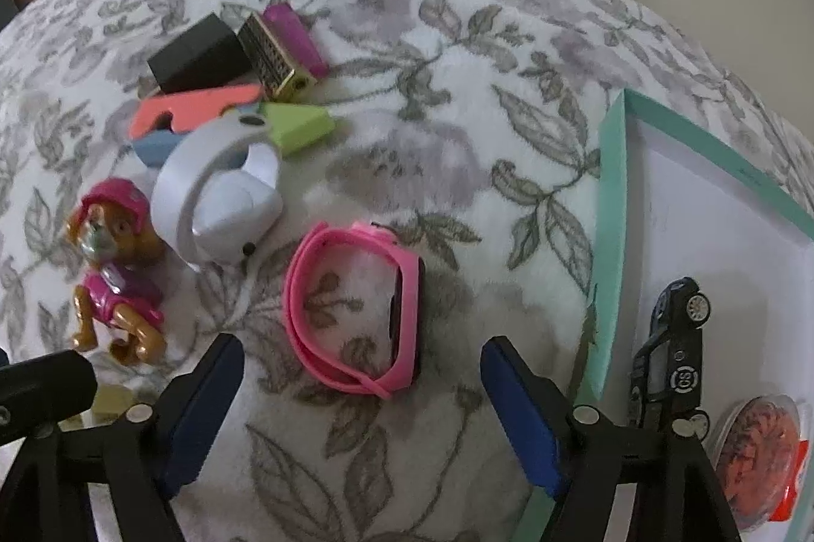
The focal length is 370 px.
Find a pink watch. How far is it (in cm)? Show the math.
Position in the image: (370, 238)
Opposite edges: (283, 306), (418, 313)
Size in the image = sqrt((418 - 283)**2 + (313 - 306)**2) = 135 px
Actual size ~ 4.7 cm
Depth = focal length * actual size / size in the image = 370 * 4.7 / 135 = 12.9 cm
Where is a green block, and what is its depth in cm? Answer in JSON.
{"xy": [297, 124], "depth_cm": 16.0}
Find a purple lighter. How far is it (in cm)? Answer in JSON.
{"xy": [280, 17], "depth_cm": 20.2}
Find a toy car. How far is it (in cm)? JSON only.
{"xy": [662, 372], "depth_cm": 9.2}
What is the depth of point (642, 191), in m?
0.147
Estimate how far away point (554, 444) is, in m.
0.062
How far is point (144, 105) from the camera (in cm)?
16.4
